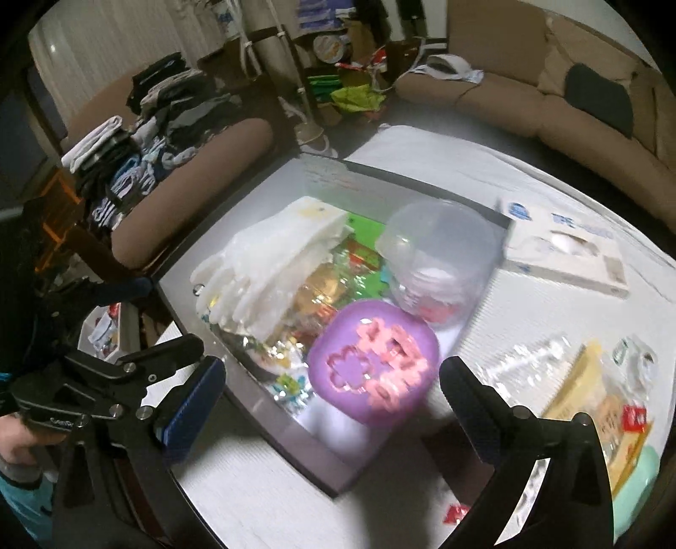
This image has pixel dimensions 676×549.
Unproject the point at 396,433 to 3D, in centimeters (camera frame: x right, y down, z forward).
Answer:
(6.8, 16.0, 23.3)

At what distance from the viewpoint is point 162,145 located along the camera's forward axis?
0.718 metres

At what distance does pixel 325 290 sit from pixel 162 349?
0.796ft

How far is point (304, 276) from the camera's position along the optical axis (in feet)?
0.964

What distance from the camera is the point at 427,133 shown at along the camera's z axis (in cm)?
49.6

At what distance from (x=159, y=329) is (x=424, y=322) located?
93.1 cm

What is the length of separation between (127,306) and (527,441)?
1022 mm

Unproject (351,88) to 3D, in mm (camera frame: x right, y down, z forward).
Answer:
(102, -1000, 1086)

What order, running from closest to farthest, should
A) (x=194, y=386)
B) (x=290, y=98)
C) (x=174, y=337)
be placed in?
(x=194, y=386) < (x=174, y=337) < (x=290, y=98)

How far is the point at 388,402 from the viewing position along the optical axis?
246 millimetres

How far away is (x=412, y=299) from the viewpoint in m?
0.248

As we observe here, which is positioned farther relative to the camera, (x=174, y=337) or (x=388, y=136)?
(x=388, y=136)

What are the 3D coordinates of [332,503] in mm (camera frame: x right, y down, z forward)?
(1, 239, 203)

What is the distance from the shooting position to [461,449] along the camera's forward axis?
0.664ft

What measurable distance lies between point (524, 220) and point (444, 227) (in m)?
0.205

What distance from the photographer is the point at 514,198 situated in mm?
344

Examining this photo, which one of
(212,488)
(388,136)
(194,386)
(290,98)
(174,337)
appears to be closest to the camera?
(194,386)

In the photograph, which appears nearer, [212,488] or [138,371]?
[138,371]

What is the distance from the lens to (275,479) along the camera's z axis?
0.230 m

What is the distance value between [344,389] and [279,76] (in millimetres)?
1538

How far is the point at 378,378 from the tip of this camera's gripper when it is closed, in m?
0.157

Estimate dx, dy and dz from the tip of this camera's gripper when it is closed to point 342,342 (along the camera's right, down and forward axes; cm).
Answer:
(1.1, 3.4, 16.2)

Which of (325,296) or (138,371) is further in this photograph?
(325,296)

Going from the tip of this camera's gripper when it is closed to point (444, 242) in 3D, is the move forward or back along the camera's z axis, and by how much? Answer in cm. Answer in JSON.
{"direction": "forward", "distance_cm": 9.3}

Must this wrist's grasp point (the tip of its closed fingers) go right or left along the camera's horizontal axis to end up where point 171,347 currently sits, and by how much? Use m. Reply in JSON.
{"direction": "left", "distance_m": 0.086}

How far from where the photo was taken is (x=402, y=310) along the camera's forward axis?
0.282 m

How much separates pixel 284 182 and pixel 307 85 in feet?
3.533
